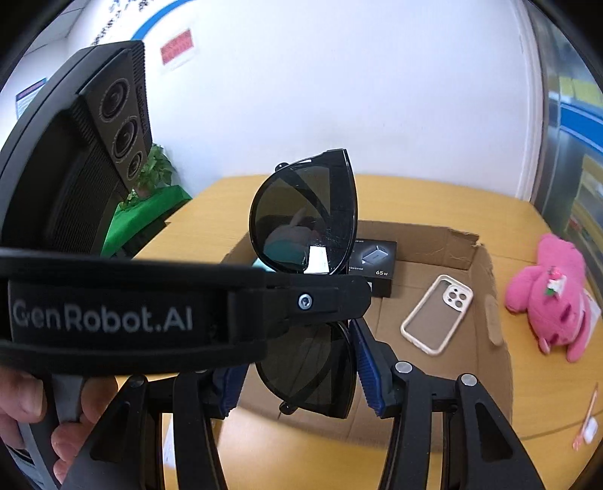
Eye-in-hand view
Report the depth value at the point at (414,408). Report lengths in inches. Roughly is fine.
2 in
Of the two, the point at (285,346) and the point at (408,373), which one is farther back?
the point at (285,346)
Which one's further back, the point at (344,345) or the point at (314,88)?
the point at (314,88)
Give me the direct distance from the point at (408,373) to the point at (285,346). Report lengths in inches. Roughly is fine.
2 in
Distance of the point at (368,386) from the lens (inches)? Roughly is fine.
3 in
what is distance of the point at (313,339) to the camera
Report lengths in inches. Roughly is fine.
4 in
How far do you reckon the point at (368,386) is from the point at (414,408) (inches)? Roughly is fine.
1 in
